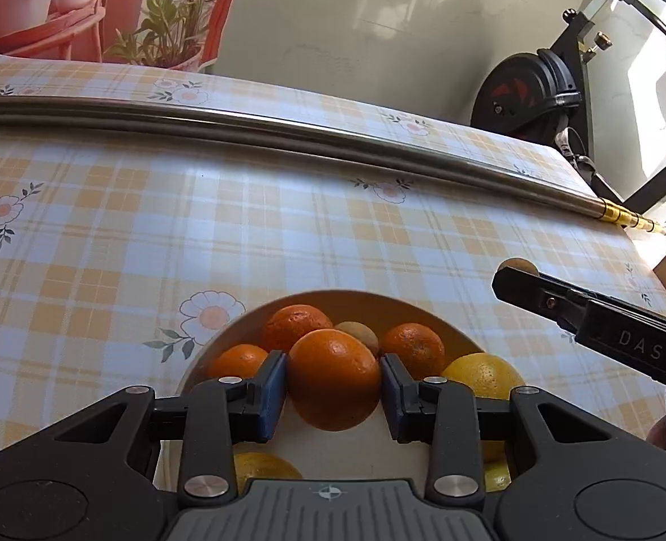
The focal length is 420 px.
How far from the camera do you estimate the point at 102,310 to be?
216mm

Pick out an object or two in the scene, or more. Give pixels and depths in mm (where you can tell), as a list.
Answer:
- white bowl (339, 301): 242 mm
- table (56, 218): 244 mm
- exercise bike (537, 94): 1119 mm
- small brown fruit (359, 335)
- lemon (483, 374): 201 mm
- long metal pole (226, 128): 339 mm

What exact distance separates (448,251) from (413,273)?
53 millimetres

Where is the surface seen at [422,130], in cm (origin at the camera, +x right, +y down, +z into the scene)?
(11.1, -17.4, 50.0)

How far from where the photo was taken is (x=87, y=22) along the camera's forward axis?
0.603m

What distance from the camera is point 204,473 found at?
0.215ft

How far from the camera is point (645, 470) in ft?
0.172

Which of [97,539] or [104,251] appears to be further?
[104,251]

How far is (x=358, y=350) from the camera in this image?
0.136 m

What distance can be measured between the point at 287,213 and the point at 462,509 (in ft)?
0.918

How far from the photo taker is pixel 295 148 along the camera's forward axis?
1.191ft

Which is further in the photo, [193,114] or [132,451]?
[193,114]

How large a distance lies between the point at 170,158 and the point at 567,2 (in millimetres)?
1686

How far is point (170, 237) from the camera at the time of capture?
0.876 feet

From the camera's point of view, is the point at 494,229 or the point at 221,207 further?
the point at 494,229

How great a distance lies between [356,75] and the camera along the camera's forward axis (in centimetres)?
142.6

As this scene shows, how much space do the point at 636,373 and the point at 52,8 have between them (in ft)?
3.129

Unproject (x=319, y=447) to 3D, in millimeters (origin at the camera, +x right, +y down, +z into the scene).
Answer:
(-7, 89, 201)
